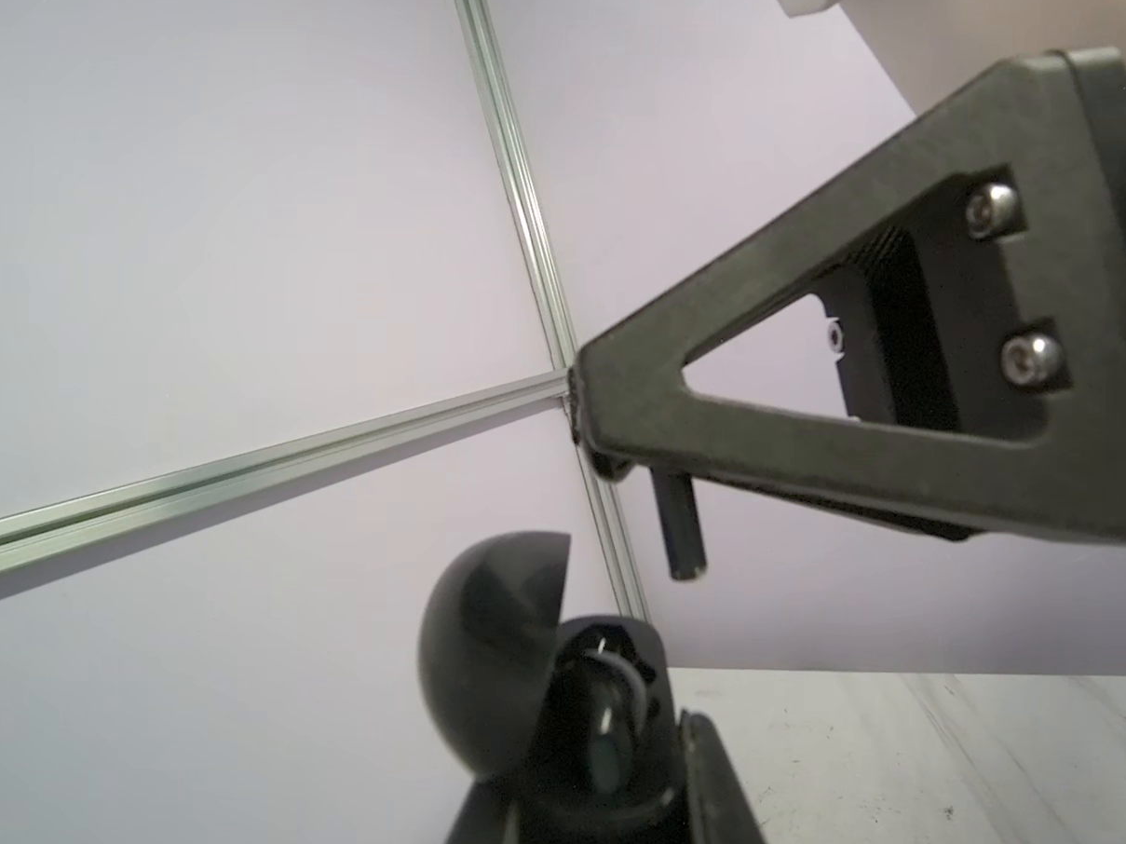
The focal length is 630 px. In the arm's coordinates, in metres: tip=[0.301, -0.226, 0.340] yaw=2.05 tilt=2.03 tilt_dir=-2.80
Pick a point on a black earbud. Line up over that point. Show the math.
Black earbud: at (682, 523)
Spot straight below the gripper: (611, 752)
Gap right in the picture ≈ 0.019 m
Gap up in the picture ≈ 0.002 m
Picture right, in the arm's axes = (cos(yaw), sin(yaw)) = (cos(2.05), sin(2.05)) = (-0.461, 0.887)
Picture up, in the arm's axes = (-sin(yaw), cos(yaw)) = (-0.887, -0.461)
Move = gap right × picture right + gap up × picture up = 0.019 × (-0.461, 0.887) + 0.002 × (-0.887, -0.461) = (-0.011, 0.016) m
New position = tip + move = (0.301, -0.226) + (-0.011, 0.016) = (0.290, -0.210) m
Distance to move = √((-0.011)² + 0.016²) = 0.019 m
Lined up to begin with (within 0.02 m)? 0.019 < 0.02, so yes
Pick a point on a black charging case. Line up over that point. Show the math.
Black charging case: at (495, 649)
Spot straight below the gripper: (611, 752)
Gap right in the picture ≈ -0.009 m
Gap up in the picture ≈ -0.013 m, ignoring height (the point only appears above the landing spot because of the viewpoint)
Picture right, in the arm's axes = (cos(yaw), sin(yaw)) = (cos(2.05), sin(2.05)) = (-0.461, 0.887)
Picture up, in the arm's axes = (-sin(yaw), cos(yaw)) = (-0.887, -0.461)
Move = gap right × picture right + gap up × picture up = -0.009 × (-0.461, 0.887) + (-0.013) × (-0.887, -0.461) = (0.016, -0.002) m
New position = tip + move = (0.301, -0.226) + (0.016, -0.002) = (0.317, -0.228) m
Distance to move = √(0.016² + (-0.002)²) = 0.016 m
Lined up to begin with (within 0.02 m)? 0.016 < 0.02, so yes
